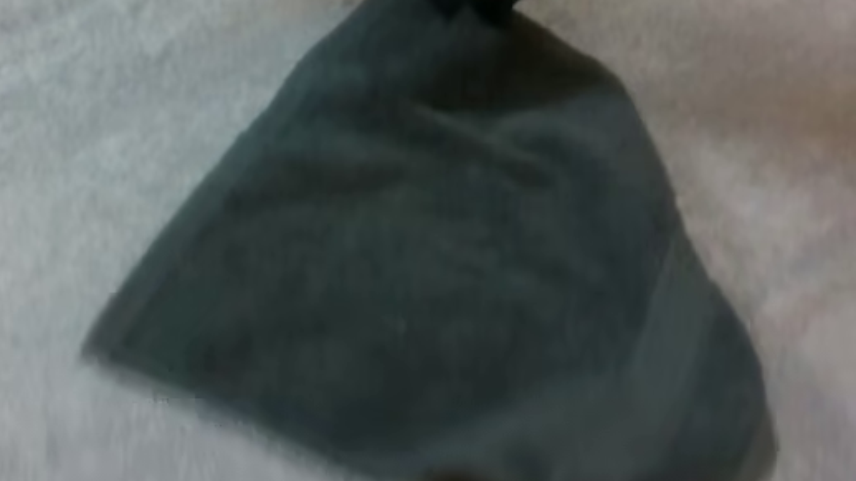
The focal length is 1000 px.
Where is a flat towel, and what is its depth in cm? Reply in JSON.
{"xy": [442, 300], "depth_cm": 40.9}
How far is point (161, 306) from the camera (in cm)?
38.7
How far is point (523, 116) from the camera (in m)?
0.464
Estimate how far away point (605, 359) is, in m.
0.399
